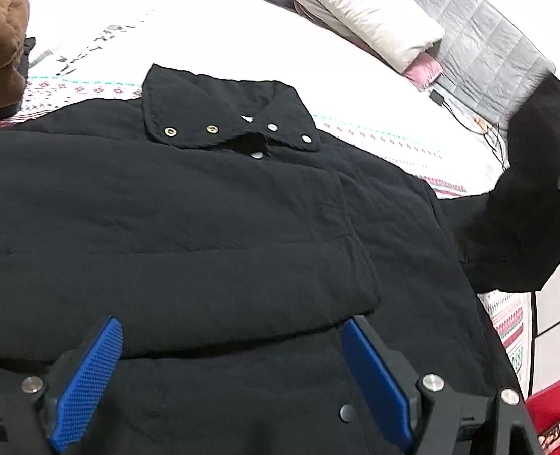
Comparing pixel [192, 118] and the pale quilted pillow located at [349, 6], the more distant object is the pale quilted pillow located at [349, 6].
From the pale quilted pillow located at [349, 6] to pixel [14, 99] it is 128.5 centimetres.
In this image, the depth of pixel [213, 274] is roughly 19.1 centimetres.
